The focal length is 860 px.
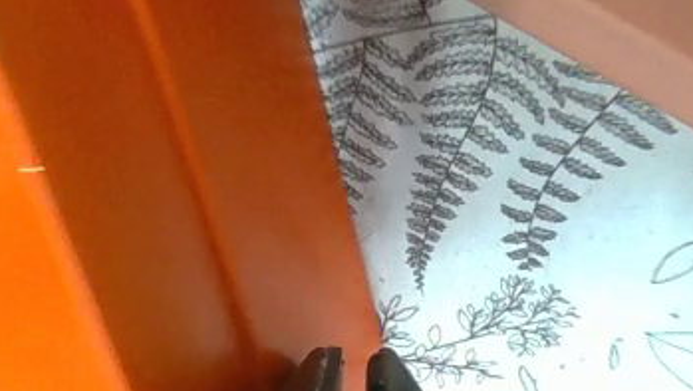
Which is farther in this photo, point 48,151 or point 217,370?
point 217,370

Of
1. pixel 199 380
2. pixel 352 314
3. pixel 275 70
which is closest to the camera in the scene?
pixel 199 380

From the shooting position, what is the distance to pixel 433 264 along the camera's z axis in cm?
17.3

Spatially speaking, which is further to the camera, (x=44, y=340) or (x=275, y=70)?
(x=275, y=70)

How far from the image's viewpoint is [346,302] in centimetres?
16.7

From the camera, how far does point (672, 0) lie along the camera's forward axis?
0.117 meters

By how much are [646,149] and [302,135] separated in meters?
0.061

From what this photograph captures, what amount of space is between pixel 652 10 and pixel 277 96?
63 millimetres

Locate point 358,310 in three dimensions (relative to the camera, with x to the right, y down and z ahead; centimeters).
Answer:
(0.2, 2.3, 17.2)

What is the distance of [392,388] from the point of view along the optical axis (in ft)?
0.393

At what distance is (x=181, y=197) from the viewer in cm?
11.9

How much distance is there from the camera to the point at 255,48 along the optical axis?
0.142 meters

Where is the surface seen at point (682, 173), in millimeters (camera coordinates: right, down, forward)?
(59, -4, 150)

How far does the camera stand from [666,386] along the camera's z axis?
167 millimetres

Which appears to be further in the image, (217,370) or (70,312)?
(217,370)

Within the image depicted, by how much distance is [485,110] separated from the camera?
15.7cm

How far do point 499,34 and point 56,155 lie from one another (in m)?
0.083

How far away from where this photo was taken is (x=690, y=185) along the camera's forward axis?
0.492 ft

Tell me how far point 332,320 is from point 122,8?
0.073 metres

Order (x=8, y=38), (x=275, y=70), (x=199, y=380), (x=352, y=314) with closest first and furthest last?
(x=8, y=38) → (x=199, y=380) → (x=275, y=70) → (x=352, y=314)

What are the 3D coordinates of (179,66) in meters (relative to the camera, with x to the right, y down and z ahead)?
(-0.023, -0.018, 0.120)

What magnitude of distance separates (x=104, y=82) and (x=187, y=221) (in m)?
0.023

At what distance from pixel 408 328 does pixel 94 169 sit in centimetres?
9.5
